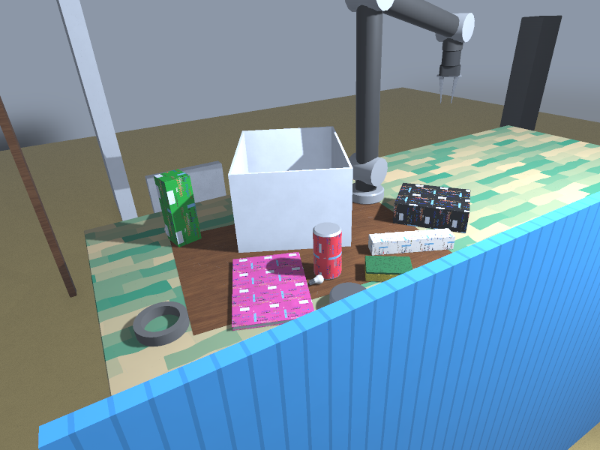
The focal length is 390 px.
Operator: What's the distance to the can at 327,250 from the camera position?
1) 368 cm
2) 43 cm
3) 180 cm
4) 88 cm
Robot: 4) 88 cm
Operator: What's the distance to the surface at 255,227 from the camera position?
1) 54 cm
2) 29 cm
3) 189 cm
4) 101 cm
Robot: 4) 101 cm
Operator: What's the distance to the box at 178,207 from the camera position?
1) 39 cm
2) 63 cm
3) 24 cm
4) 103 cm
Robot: 4) 103 cm
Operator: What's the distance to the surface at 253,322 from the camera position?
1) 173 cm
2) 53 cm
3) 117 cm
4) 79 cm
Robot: 4) 79 cm
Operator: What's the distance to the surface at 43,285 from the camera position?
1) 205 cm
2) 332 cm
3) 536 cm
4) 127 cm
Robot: 1) 205 cm
